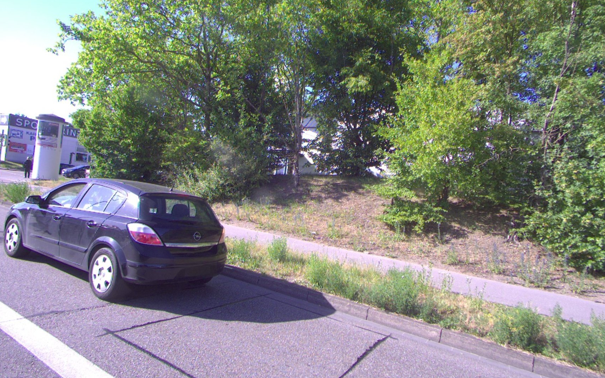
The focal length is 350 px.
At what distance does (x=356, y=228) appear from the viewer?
11169mm

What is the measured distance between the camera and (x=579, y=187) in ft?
24.6

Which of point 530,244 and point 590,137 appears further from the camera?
point 530,244

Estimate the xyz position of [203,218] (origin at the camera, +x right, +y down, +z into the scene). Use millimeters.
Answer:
(-1350, 391, 4746)

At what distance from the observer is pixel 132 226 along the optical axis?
4.09 meters

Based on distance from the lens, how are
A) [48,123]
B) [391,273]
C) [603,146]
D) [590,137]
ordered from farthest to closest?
[48,123]
[590,137]
[603,146]
[391,273]

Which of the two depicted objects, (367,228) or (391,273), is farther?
(367,228)

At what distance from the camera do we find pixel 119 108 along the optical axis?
57.4 feet

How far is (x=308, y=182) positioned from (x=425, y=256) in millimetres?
7745

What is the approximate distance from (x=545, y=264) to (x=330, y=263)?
15.8 feet

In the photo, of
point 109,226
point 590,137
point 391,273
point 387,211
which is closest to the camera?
point 109,226

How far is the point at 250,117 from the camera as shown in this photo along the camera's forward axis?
18762mm

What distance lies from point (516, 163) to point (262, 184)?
9668 mm

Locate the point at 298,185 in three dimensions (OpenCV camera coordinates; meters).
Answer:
(-0.16, -0.12, 15.20)

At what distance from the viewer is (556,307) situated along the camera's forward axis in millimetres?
6003

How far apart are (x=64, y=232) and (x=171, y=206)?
1677 mm

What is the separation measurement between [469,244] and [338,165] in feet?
25.1

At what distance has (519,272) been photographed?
25.7ft

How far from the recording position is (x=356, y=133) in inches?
654

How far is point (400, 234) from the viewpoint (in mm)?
10375

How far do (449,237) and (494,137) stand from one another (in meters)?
3.01

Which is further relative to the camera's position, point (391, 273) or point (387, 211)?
point (387, 211)

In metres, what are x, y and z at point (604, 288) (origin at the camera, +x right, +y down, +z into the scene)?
(6.36, 2.02, 7.25)
